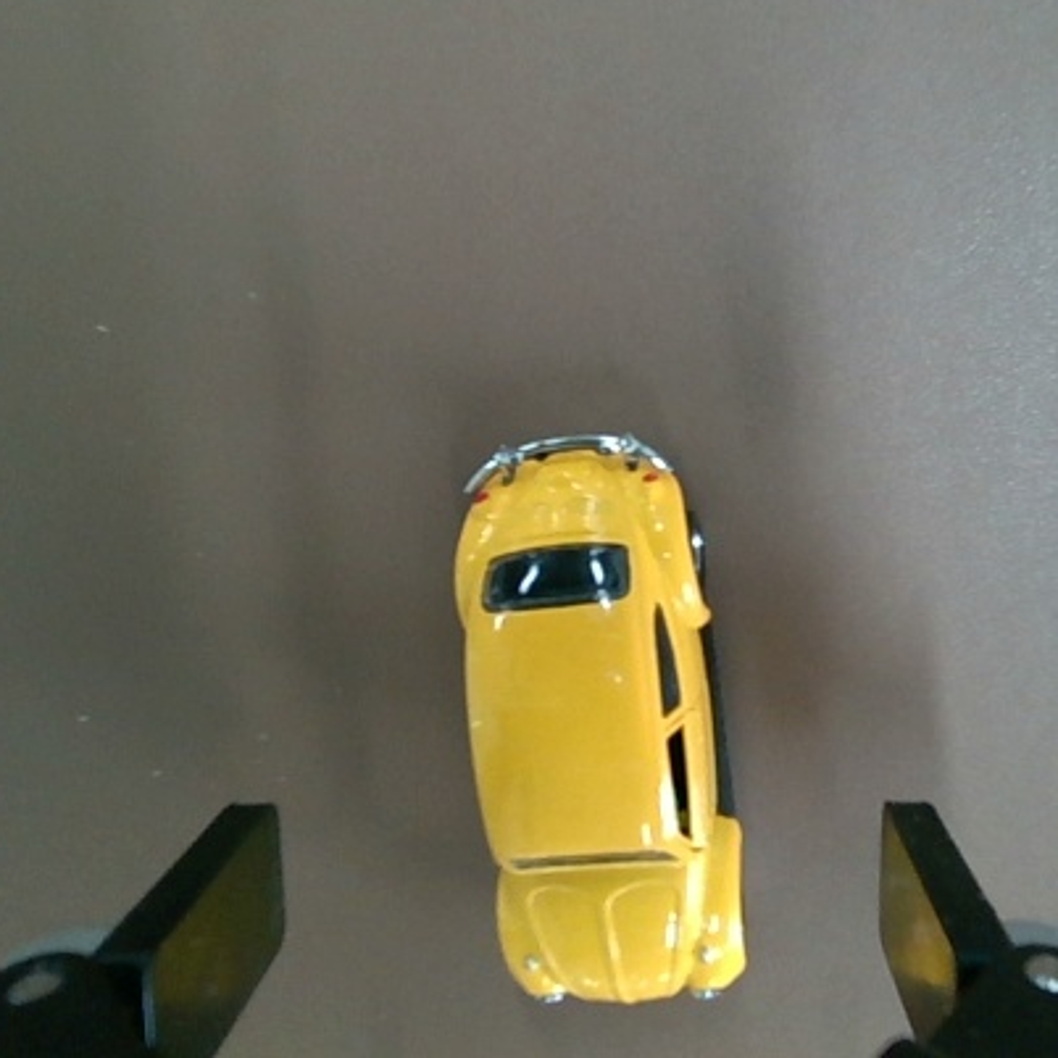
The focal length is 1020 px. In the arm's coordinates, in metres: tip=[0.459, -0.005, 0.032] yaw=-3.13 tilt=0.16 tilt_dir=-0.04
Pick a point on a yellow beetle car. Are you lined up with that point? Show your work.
Yellow beetle car: pixel (593, 746)
Going straight down, the gripper lands at: (594, 801)
Gap right in the image: about 0.000 m
Gap up in the image: about 0.009 m
Image right, in the arm's axes = (cos(yaw), sin(yaw)) = (cos(-3.13), sin(-3.13)) = (-1.000, -0.012)
Image up, in the arm's axes = (-sin(yaw), cos(yaw)) = (0.012, -1.000)
Move = gap right * image right + gap up * image up = 0.000 * (-1.000, -0.012) + 0.009 * (0.012, -1.000) = (0.000, -0.009) m
New position = tip + move = (0.459, -0.005) + (0.000, -0.009) = (0.459, -0.014) m
Distance to move = sqrt(0.000^2 + (-0.009)^2) = 0.009 m
Lined up (within 0.02 m)? 0.009 < 0.02, so yes
